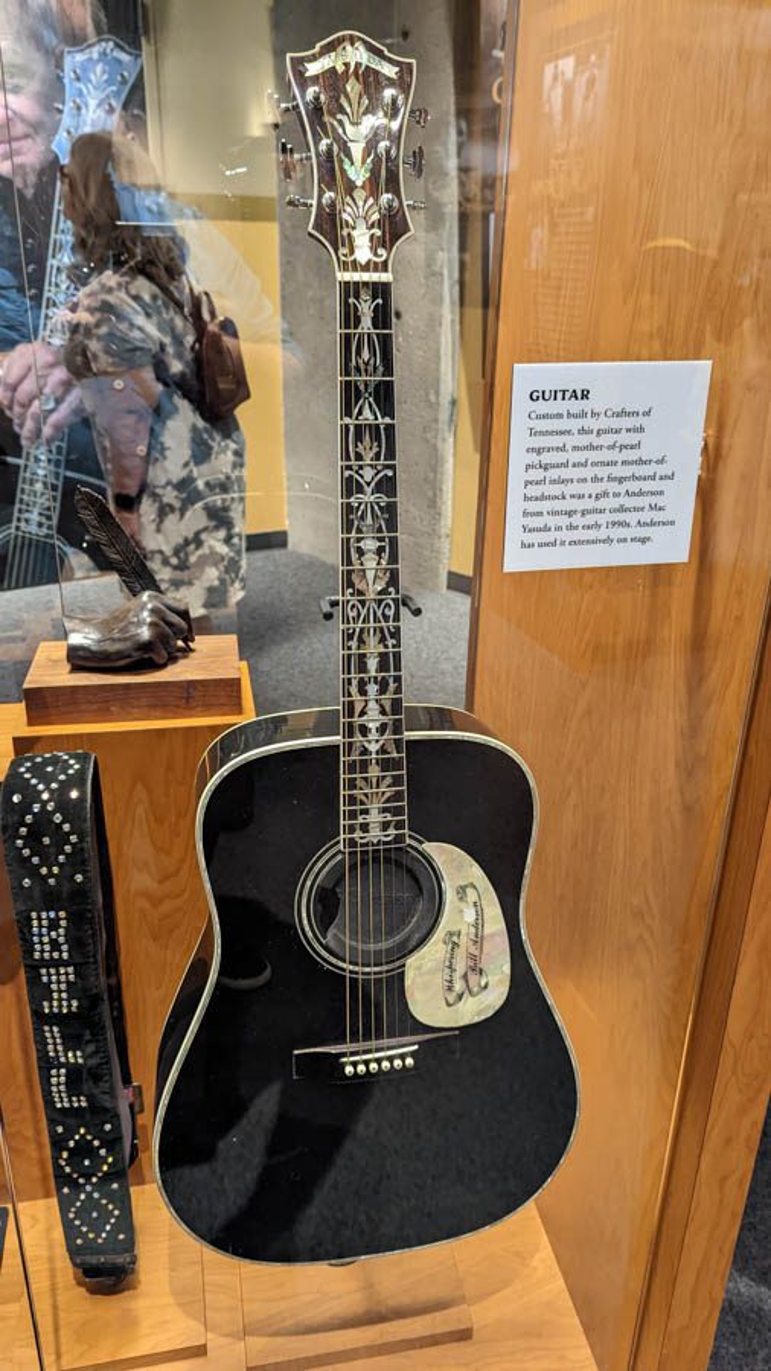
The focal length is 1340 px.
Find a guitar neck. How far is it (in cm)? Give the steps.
Position in the image: (371, 576)
Edges: (366, 284), (375, 846)
Apparent span = √((375 - 366)² + (846 - 284)²) = 562 px
Actual span ≈ 46.9 cm
Distance = focal length × actual span / apparent span = 1340 × 46.9 / 562 = 111.8 cm
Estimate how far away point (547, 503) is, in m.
1.270
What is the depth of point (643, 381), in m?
1.243
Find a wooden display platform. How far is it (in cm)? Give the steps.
Position in the image: (134, 686)
Edges: (25, 695), (239, 678)
Apparent span = √((239 - 25)² + (695 - 678)²) = 215 px
Actual span ≈ 20.4 cm
Distance = focal length × actual span / apparent span = 1340 × 20.4 / 215 = 127.1 cm
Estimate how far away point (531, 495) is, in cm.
126.4
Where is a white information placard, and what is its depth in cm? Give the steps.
Position in the image: (604, 463)
Edges: (537, 570), (666, 361)
Apparent span = √((666 - 537)² + (570 - 361)²) = 246 px
Actual span ≈ 23.2 cm
Distance = focal length × actual span / apparent span = 1340 × 23.2 / 246 = 126.4 cm
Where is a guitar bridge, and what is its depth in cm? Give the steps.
Position in the image: (374, 1057)
Edges: (293, 1070), (457, 1047)
Apparent span = √((457 - 293)² + (1070 - 1047)²) = 166 px
Actual span ≈ 14.8 cm
Distance = focal length × actual span / apparent span = 1340 × 14.8 / 166 = 119.5 cm
